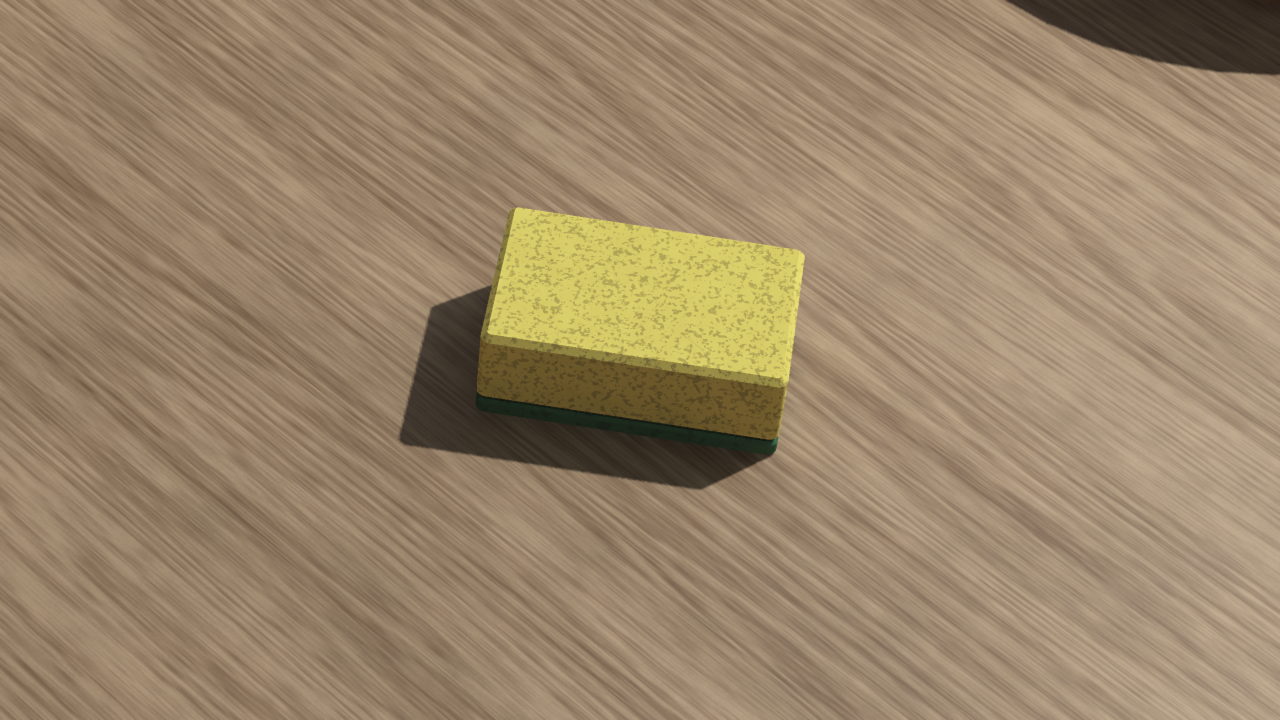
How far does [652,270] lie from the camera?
1.016 m

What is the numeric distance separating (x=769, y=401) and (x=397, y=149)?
0.180 m

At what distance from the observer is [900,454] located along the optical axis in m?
1.016

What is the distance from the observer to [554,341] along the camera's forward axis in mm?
990

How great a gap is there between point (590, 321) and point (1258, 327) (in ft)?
0.763

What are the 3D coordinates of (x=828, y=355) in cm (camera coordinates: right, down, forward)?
(6.1, -0.1, 104.4)

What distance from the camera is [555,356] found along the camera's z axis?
3.249ft

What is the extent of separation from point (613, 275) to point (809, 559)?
110 mm

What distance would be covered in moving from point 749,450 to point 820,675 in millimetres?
89

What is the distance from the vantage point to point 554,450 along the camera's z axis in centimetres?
100.4

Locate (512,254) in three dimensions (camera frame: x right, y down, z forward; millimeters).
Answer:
(-40, -33, 1015)

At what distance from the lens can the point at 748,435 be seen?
1.004 m

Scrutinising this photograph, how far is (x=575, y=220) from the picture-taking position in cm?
102.9

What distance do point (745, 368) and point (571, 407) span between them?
0.188 ft

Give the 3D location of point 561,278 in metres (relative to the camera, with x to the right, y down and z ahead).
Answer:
(-0.025, -0.026, 1.010)

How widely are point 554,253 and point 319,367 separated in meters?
0.083

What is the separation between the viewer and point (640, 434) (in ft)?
3.314

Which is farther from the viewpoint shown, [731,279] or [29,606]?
[731,279]

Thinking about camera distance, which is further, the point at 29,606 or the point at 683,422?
the point at 683,422

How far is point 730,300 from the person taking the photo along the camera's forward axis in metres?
1.010
